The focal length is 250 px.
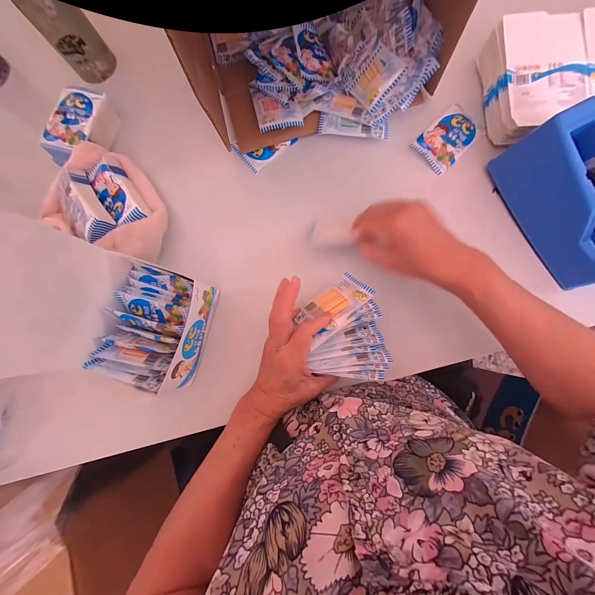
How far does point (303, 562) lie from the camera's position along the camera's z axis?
6.57 inches

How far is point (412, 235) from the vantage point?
0.848 ft

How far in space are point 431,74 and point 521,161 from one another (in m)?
0.168

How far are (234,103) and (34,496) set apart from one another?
636 mm

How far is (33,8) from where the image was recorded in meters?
0.330

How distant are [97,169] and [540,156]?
1.872ft

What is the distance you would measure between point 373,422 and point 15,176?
1.860 ft

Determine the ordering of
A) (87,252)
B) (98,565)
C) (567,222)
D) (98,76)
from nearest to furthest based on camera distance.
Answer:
(87,252)
(567,222)
(98,565)
(98,76)

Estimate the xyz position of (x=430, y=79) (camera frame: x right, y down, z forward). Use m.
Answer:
(0.192, -0.316, 0.369)

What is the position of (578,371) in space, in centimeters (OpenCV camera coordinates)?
(25.8, 6.8, 23.4)

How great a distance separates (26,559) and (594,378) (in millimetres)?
638

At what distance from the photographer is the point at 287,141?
15.39 inches

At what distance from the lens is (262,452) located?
298 mm

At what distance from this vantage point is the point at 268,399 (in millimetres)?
300

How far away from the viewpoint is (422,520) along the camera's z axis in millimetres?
173

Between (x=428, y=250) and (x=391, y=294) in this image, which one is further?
(x=391, y=294)

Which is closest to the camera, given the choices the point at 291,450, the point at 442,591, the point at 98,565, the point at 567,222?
the point at 442,591

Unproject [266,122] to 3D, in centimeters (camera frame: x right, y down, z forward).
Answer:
(-4.5, -25.6, 37.2)

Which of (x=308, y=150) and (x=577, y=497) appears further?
(x=308, y=150)

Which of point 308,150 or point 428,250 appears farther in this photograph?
point 308,150

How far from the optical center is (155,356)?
32.0 centimetres

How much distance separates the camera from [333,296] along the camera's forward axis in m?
0.327

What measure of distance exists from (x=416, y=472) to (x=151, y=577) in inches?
10.59
